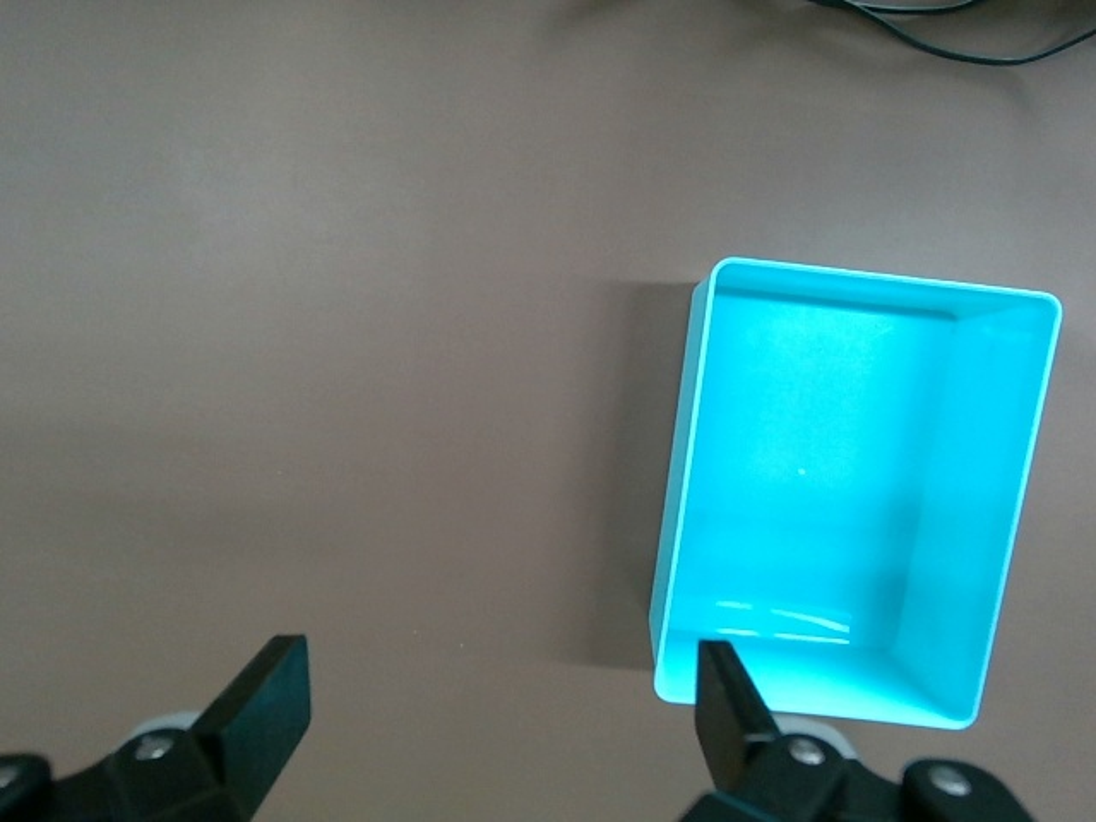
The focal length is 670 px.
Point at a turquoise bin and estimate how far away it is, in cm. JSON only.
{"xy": [858, 410], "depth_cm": 55.1}
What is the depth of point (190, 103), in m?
0.53
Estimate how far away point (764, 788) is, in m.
0.10
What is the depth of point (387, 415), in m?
0.56
